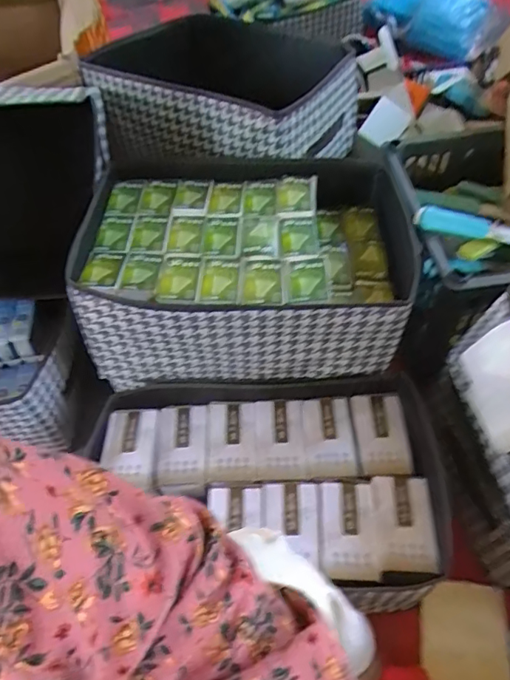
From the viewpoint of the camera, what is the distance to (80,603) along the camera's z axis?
0.20 meters

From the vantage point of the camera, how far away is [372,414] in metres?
0.74

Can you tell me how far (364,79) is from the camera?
1.17m

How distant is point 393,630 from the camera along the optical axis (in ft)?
2.31

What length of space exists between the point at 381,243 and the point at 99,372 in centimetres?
44.9

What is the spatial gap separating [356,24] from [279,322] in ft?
4.53

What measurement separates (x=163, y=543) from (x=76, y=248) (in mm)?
506

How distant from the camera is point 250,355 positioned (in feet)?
2.20

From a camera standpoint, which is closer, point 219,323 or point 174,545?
point 174,545

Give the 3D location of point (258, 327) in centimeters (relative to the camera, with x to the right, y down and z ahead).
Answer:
(0.4, -1.5, 61.7)

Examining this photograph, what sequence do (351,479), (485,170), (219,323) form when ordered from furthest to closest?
(485,170) → (351,479) → (219,323)

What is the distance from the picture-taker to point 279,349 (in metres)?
0.66

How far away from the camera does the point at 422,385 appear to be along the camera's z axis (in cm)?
91.0

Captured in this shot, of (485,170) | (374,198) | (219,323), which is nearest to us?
(219,323)

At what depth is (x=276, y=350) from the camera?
2.177ft

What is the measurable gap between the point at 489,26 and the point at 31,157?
154.4 cm

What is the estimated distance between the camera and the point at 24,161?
2.503ft

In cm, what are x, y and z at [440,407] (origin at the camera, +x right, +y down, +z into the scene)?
(27.7, 10.1, 76.1)

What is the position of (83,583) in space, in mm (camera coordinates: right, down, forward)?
(-66, 94, 197)

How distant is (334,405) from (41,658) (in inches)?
23.54

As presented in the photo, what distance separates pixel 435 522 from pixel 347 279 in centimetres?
34.2

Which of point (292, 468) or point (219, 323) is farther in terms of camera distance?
point (292, 468)

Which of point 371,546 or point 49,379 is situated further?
point 49,379
